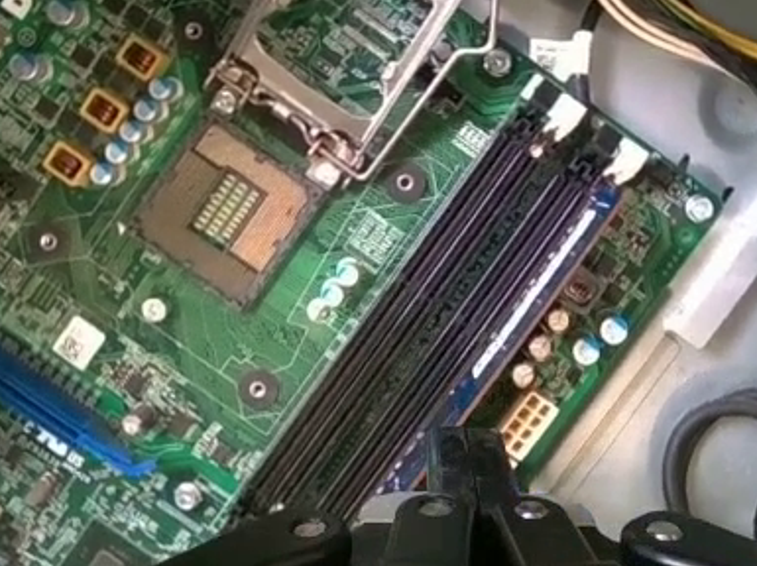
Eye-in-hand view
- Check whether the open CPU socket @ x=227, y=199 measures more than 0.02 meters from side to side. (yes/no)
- Yes
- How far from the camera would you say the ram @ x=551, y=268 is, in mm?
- Approximately 211 millimeters
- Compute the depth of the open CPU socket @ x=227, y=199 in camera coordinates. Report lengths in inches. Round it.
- Approximately 9 inches
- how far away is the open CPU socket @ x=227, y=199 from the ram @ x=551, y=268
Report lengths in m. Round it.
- Approximately 0.09 meters
